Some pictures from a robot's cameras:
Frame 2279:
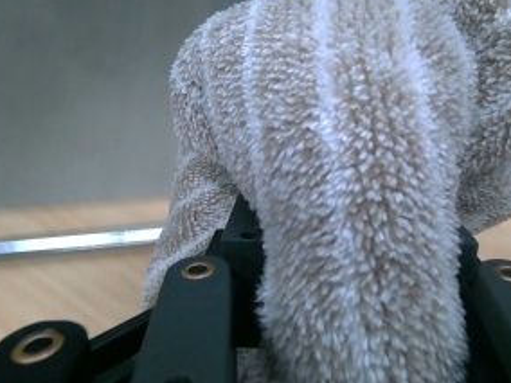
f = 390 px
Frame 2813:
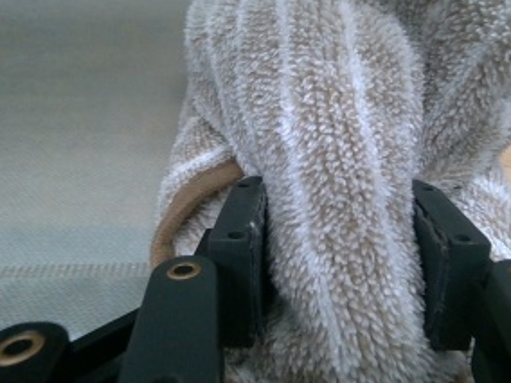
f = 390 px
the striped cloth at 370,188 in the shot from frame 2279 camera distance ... 6.3 cm
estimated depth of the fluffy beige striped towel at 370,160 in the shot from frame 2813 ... 8.1 cm
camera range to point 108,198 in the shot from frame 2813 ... 13.9 cm
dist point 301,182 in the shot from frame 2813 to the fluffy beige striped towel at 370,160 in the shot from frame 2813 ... 1.5 cm
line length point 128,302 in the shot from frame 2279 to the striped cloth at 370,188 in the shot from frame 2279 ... 13.3 cm
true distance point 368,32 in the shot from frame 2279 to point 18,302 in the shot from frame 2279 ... 16.9 cm
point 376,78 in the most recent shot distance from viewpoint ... 8.8 cm
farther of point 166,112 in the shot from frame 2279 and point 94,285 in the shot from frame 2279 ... point 166,112 in the shot from frame 2279
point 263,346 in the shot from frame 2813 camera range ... 8.0 cm
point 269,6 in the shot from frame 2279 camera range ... 7.7 cm
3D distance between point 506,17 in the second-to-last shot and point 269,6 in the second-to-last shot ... 4.6 cm
